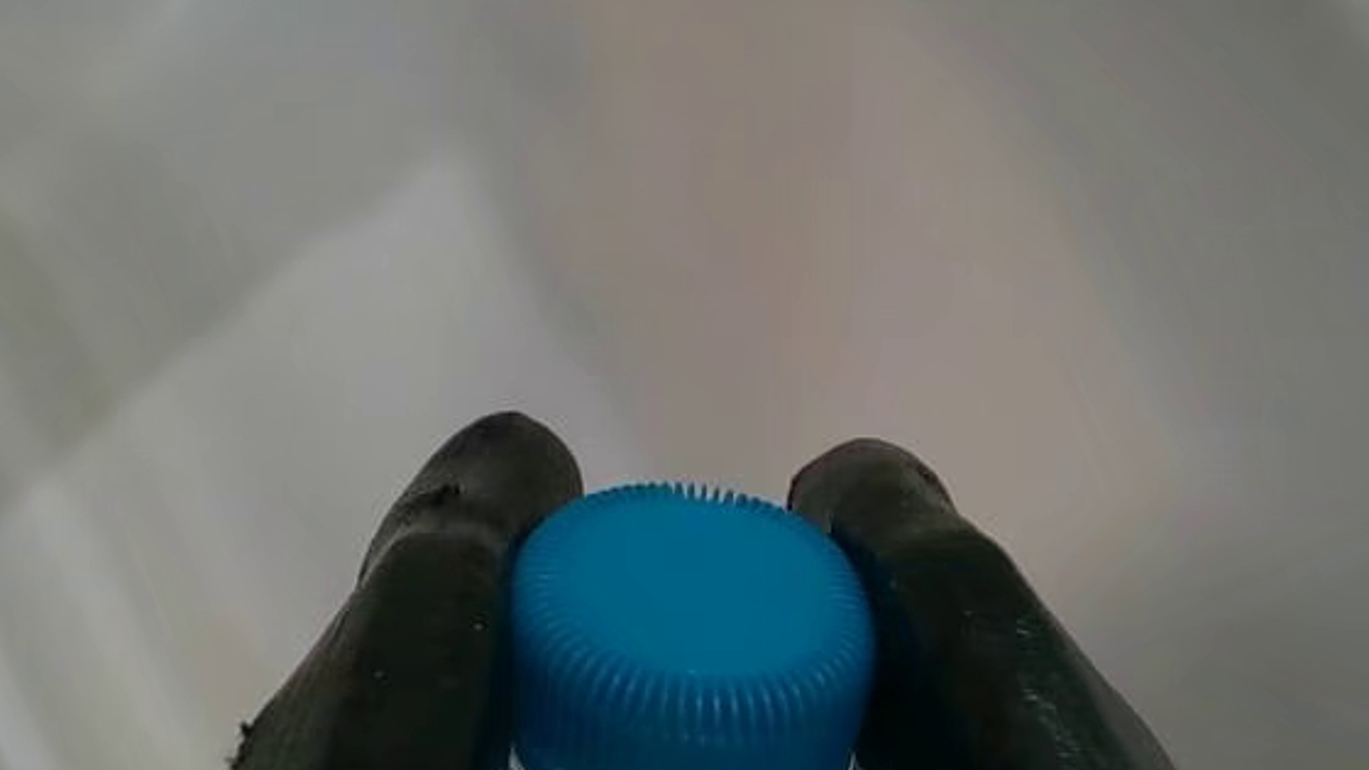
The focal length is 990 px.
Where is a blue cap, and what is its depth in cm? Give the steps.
Position in the image: (693, 636)
Endpoints: (519, 673), (871, 673)
Size in pixels = 871 - 519 = 352 px
Physical size: about 2.5 cm
Distance = focal length * physical size / size in pixels = 990 * 2.5 / 352 = 7.0 cm
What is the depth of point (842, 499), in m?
0.084
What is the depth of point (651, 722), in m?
0.066
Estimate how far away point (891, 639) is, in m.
0.069
